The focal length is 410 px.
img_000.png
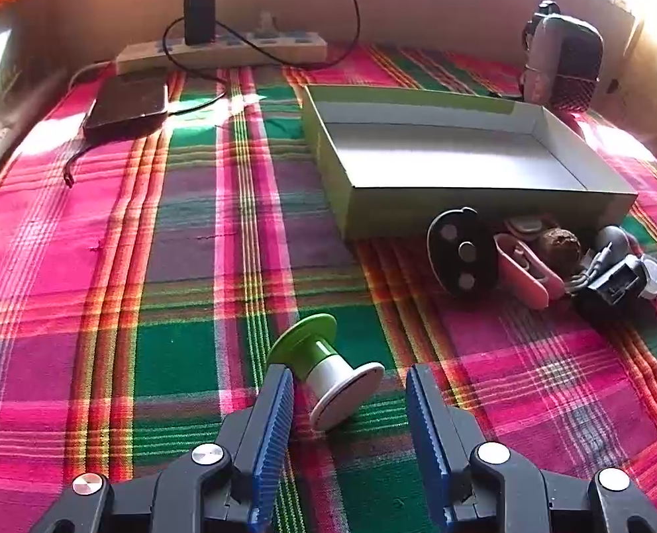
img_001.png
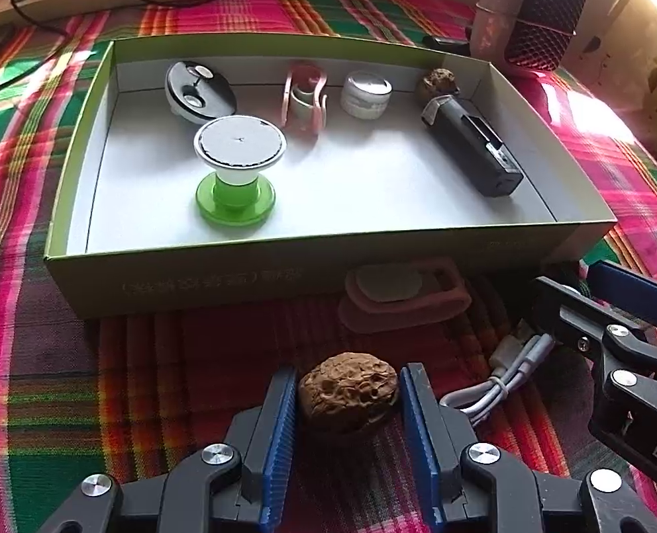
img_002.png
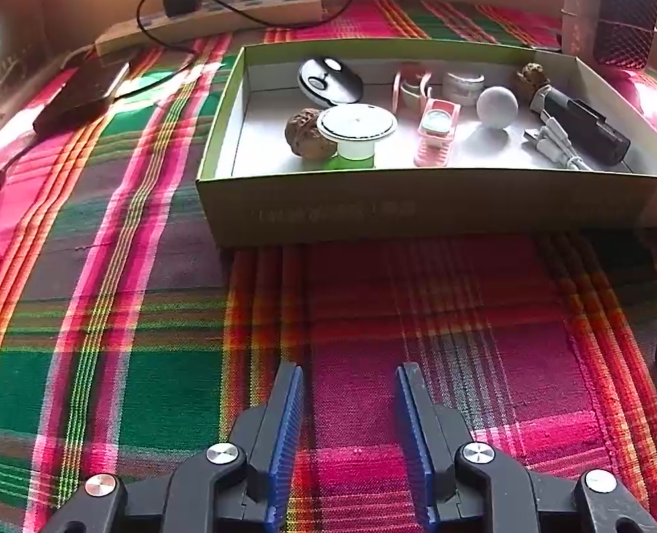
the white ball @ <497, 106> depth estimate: 20.8 cm
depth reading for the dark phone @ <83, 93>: 27.3 cm
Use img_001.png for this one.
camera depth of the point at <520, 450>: 12.8 cm
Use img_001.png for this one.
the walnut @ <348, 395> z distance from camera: 10.4 cm
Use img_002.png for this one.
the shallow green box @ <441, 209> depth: 15.4 cm
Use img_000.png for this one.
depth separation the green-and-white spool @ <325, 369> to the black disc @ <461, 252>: 5.2 cm
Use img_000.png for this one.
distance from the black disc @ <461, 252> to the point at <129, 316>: 16.1 cm
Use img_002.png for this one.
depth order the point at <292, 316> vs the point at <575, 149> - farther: the point at <575, 149>
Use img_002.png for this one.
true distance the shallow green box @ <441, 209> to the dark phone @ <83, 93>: 30.1 cm
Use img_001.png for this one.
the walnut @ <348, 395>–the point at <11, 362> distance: 11.7 cm
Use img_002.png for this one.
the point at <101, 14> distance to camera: 42.6 cm
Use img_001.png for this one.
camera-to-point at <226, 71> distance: 20.6 cm
